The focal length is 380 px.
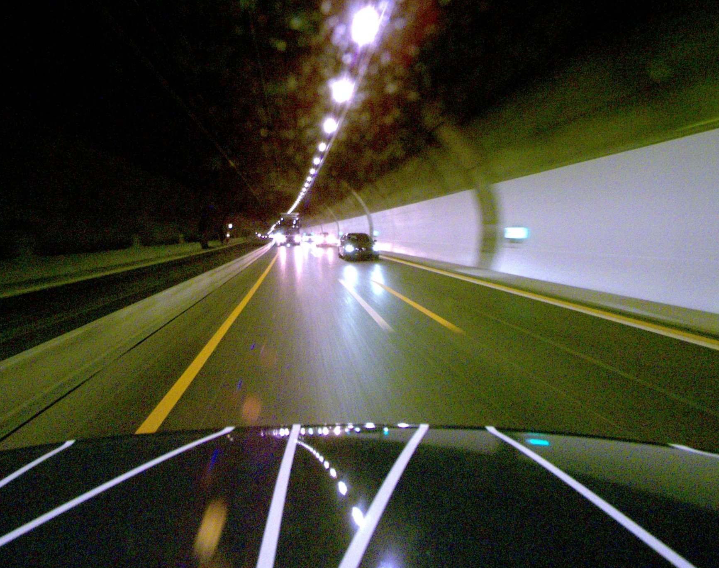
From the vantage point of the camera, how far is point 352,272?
15183 mm

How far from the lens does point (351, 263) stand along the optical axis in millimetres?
19137

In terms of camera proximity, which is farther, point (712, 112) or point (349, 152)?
point (349, 152)

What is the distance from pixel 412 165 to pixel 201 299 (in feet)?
43.4

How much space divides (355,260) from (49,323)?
15686 mm

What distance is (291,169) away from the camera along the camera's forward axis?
37075 millimetres

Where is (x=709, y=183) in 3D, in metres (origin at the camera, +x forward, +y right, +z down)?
(7.19, 5.73, -1.74)

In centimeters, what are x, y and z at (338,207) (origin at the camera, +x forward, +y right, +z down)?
(4647, -282, -954)

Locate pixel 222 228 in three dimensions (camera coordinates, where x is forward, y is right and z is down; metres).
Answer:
(51.13, -19.67, -7.83)

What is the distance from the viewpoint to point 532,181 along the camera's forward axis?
11416 mm

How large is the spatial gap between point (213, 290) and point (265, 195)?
52.0 m

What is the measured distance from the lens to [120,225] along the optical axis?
1909 cm

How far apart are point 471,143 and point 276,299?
332 inches

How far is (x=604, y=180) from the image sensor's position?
30.0 feet

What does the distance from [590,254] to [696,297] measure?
2.56 m

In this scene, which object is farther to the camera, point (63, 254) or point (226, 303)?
point (63, 254)

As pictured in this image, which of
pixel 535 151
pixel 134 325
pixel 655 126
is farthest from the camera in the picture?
pixel 535 151

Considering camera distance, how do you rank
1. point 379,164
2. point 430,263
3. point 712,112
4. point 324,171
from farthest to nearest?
point 324,171
point 379,164
point 430,263
point 712,112

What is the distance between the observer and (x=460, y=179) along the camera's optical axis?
50.1ft

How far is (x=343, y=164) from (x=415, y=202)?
26.7 ft

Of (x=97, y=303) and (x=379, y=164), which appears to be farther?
(x=379, y=164)

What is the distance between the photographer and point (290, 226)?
149 ft

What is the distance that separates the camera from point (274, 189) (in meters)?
55.0
